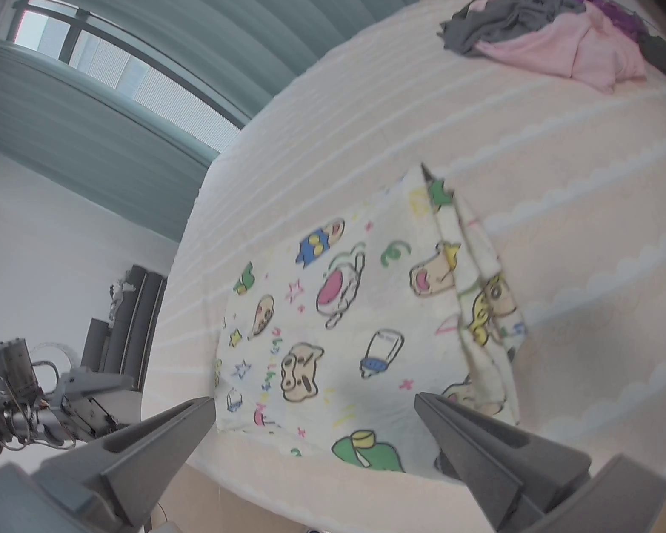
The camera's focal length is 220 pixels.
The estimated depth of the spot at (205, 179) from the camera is 113 cm.
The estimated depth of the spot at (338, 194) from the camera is 29 cm.
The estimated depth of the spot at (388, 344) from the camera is 14 cm.
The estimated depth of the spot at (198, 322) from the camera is 40 cm.
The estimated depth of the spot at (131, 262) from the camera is 165 cm.
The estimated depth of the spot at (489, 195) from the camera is 17 cm.
